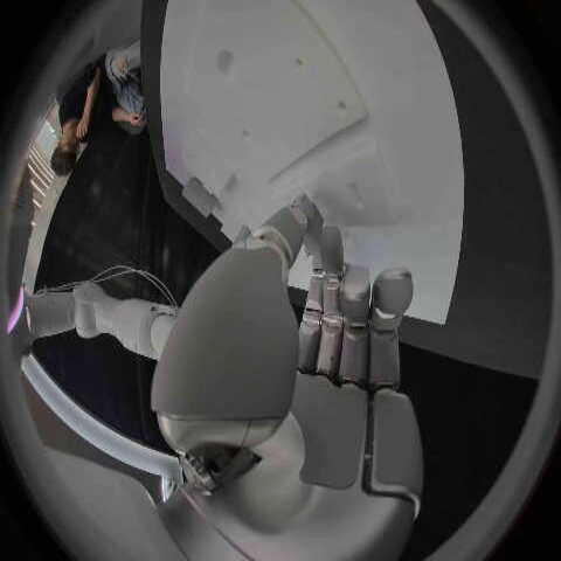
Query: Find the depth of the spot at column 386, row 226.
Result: 11.7 cm
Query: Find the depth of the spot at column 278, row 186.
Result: 15.5 cm
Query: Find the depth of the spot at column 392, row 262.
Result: 14.4 cm
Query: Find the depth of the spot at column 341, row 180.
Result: 10.5 cm
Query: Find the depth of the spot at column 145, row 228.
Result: 91.7 cm
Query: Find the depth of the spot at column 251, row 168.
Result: 15.0 cm
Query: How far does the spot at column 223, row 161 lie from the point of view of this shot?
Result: 16.1 cm
